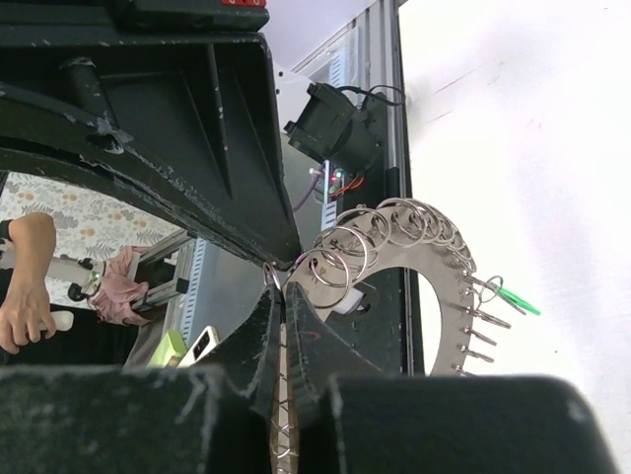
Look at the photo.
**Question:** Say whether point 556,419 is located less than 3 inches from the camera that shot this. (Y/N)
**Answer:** Y

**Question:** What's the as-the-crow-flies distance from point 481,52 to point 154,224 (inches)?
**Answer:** 91.3

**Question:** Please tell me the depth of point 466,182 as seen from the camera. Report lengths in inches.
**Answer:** 18.2

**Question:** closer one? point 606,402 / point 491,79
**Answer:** point 606,402

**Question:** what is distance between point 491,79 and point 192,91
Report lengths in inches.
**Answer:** 17.6

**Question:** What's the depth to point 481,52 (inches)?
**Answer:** 20.2

